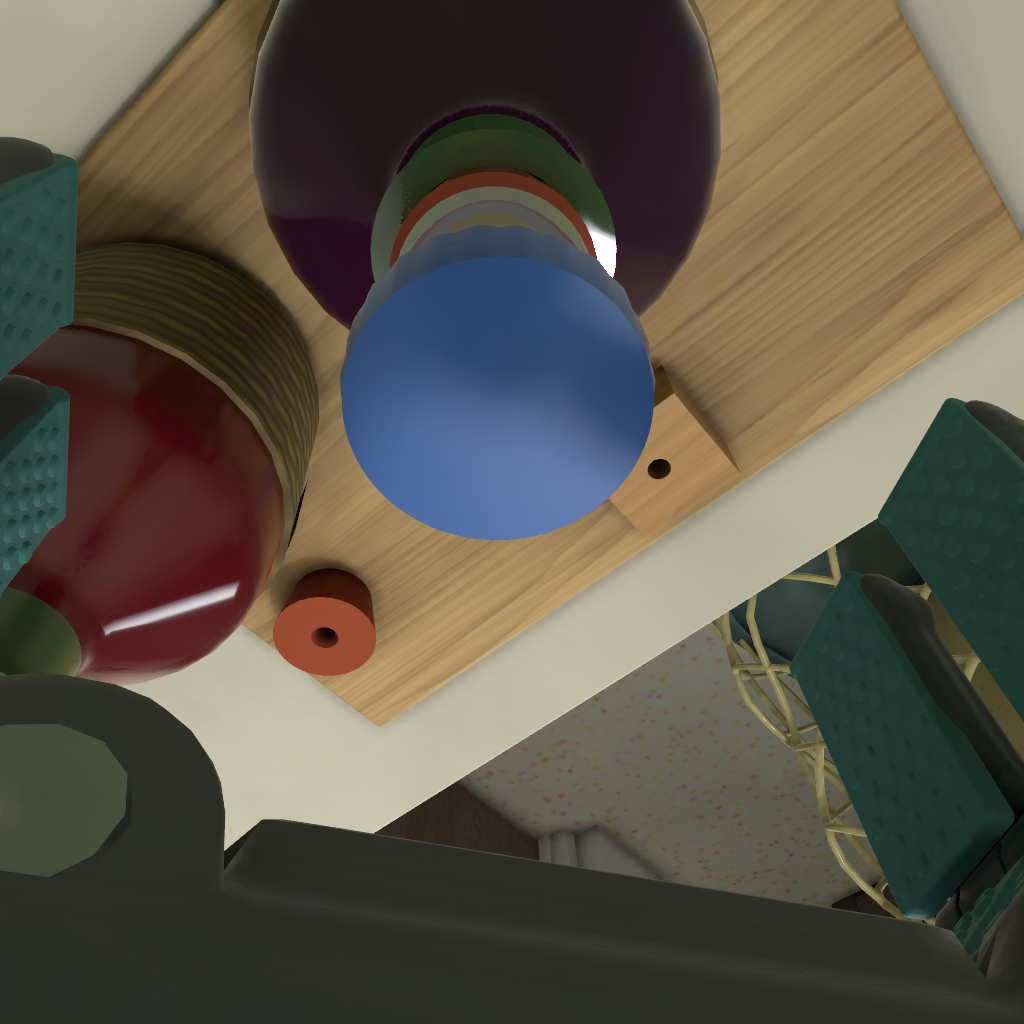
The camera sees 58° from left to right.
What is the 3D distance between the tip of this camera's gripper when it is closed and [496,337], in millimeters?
18

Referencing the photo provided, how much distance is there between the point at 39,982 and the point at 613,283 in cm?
12.5

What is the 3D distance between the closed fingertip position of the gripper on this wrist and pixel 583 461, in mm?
21

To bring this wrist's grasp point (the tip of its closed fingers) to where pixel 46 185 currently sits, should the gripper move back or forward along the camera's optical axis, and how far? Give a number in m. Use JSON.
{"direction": "back", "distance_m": 0.029}

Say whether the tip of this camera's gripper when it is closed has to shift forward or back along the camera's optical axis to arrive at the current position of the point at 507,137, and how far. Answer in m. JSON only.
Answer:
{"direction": "forward", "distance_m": 0.062}

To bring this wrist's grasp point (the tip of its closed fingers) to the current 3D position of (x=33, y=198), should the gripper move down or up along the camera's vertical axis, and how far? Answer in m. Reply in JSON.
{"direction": "up", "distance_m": 0.025}

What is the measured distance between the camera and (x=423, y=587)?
0.546 m

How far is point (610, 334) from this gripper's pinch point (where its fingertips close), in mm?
25

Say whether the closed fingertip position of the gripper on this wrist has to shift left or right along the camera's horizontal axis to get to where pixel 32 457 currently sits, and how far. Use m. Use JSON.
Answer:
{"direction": "left", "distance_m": 0.057}

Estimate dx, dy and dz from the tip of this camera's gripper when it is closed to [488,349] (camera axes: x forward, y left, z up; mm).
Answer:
(6, 1, 16)

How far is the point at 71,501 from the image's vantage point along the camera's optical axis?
30.5cm

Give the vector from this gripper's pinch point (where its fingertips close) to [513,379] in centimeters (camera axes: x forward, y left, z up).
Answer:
(0.9, -0.3, 1.2)

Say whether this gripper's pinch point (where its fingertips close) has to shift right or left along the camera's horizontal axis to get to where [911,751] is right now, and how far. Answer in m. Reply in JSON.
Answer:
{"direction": "right", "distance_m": 0.053}

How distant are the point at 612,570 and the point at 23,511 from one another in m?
0.447

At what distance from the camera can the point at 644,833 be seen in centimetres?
189.5

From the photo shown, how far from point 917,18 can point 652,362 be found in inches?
7.40

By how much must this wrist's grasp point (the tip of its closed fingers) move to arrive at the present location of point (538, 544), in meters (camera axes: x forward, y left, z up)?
(0.403, -0.018, -0.027)

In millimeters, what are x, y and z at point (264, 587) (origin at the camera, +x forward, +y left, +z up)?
(405, 108, -33)

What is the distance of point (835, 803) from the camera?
1866 millimetres

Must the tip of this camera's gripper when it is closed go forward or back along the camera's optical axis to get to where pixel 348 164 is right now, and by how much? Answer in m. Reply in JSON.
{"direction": "forward", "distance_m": 0.118}
